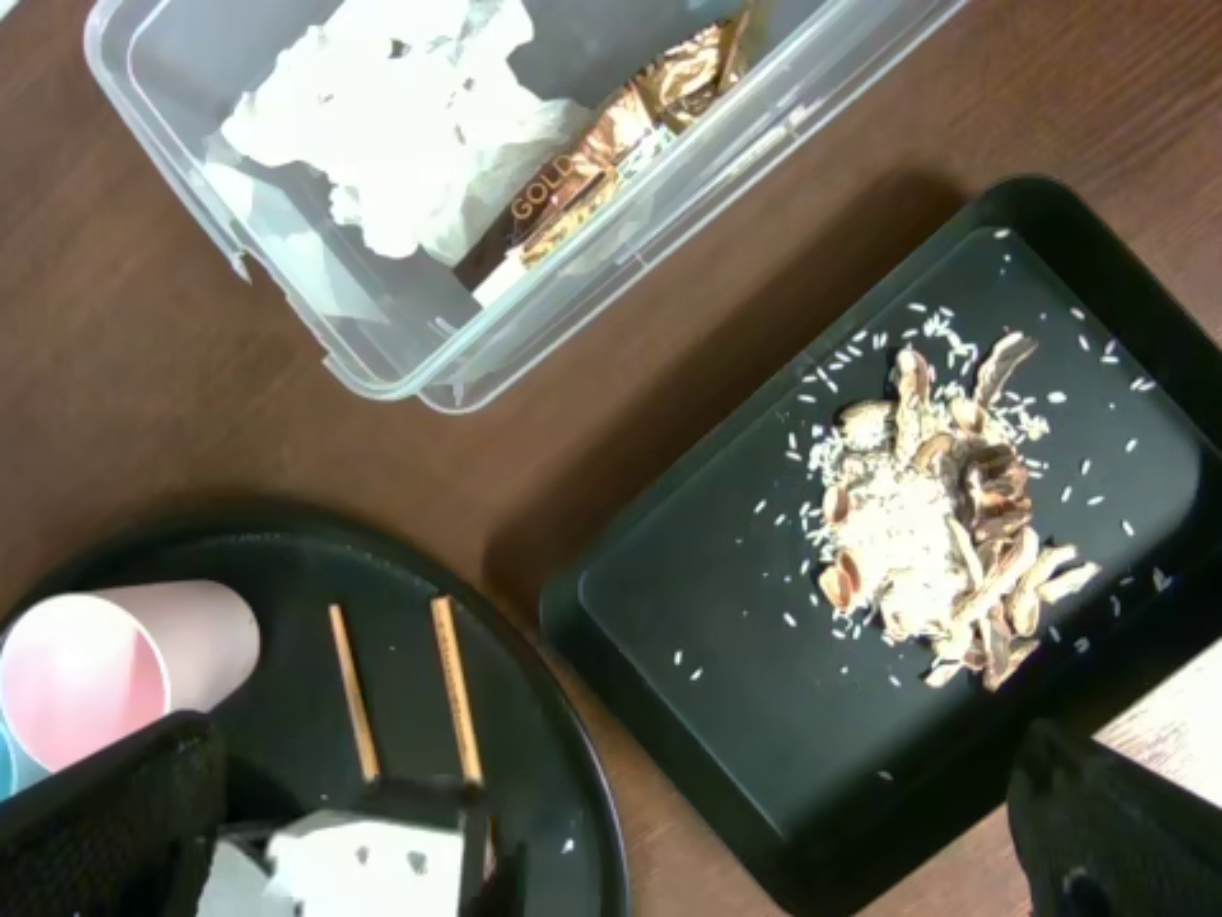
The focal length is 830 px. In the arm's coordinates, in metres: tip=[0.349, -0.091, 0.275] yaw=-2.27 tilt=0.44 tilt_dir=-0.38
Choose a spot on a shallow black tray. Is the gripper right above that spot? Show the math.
Shallow black tray: pixel (836, 765)
Going straight down, the gripper lands at: (705, 525)
Error right in the image ≈ 0.060 m
Error up in the image ≈ -0.107 m
Image right, in the arm's axes = (cos(yaw), sin(yaw)) = (cos(-2.27), sin(-2.27)) = (-0.644, -0.765)
Image up, in the arm's axes = (-sin(yaw), cos(yaw)) = (0.765, -0.644)
Move = error right * image right + error up * image up = 0.060 * (-0.644, -0.765) + (-0.107) * (0.765, -0.644) = (-0.120, 0.023) m
Target = tip + move = (0.349, -0.091) + (-0.120, 0.023) = (0.229, -0.068) m
Length of the move = sqrt((-0.120)^2 + 0.023^2) = 0.122 m
Lined up (within 0.02 m)? 0.122 >= 0.02, so no
